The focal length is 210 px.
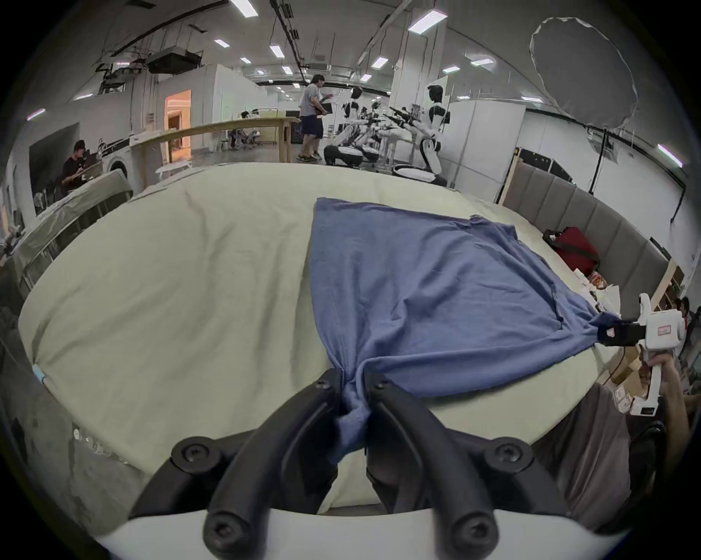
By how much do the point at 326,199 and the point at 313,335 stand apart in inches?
14.63

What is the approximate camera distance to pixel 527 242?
0.598 metres

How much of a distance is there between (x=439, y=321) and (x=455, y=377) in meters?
0.065

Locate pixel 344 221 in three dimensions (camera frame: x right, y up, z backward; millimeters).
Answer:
(-12, 112, -382)

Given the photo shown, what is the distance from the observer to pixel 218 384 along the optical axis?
0.442 ft

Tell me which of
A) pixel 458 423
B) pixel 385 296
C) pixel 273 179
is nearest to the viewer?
pixel 458 423

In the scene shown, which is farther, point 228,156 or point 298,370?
point 228,156

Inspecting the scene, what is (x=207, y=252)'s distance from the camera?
0.859ft

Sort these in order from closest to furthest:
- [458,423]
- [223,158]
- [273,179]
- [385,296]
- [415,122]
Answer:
1. [458,423]
2. [385,296]
3. [273,179]
4. [415,122]
5. [223,158]

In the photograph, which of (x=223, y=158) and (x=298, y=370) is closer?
(x=298, y=370)

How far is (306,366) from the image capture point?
165 millimetres

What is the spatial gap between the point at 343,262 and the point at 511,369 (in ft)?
0.776

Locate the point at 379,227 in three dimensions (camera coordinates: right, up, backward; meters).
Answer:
(0.055, 0.102, -0.387)

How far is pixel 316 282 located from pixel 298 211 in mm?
230

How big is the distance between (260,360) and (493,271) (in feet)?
1.193

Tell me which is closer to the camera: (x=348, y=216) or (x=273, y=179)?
(x=348, y=216)

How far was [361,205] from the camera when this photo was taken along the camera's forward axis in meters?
0.458

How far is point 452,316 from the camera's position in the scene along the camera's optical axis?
212 millimetres

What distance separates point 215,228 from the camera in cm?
32.0

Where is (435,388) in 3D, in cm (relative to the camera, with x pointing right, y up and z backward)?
(6.9, -8.8, -14.5)

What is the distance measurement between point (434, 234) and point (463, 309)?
0.229m

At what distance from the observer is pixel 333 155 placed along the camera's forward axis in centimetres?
322.4

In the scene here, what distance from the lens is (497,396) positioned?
0.506 ft
